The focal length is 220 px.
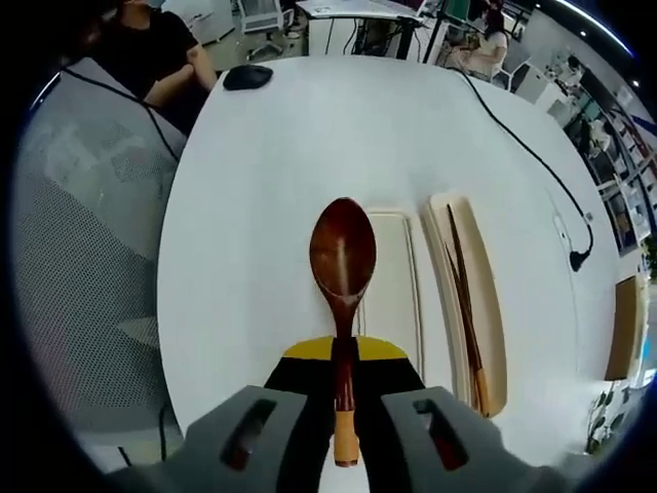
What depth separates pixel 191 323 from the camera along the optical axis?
6.19 inches

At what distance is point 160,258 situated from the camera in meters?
0.18

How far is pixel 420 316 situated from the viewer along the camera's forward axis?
0.17m

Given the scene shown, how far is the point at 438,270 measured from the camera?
0.612 feet

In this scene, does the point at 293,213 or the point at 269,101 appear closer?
the point at 293,213

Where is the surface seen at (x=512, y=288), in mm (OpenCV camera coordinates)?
(200, 56, 188)

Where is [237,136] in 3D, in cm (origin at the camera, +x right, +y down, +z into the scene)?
(-13.5, -13.8, 24.1)

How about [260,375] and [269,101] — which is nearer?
[260,375]

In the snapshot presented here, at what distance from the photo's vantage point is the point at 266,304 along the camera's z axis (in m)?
0.17

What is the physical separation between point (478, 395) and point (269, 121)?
0.40 m

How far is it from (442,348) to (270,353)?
151mm

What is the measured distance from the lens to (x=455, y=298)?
0.528 feet

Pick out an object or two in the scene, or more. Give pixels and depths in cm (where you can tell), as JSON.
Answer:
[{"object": "mouse", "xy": [247, 76], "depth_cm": 27.4}, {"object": "dark wooden spoon", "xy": [343, 254], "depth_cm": 13.5}, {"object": "mesh chair", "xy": [82, 217]}, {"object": "seated person", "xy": [154, 46]}]

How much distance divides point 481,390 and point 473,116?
426 millimetres

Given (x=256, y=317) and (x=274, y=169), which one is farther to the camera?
(x=274, y=169)

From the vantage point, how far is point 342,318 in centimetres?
11.7

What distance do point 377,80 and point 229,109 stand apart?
26.0 centimetres

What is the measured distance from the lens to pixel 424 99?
302 millimetres
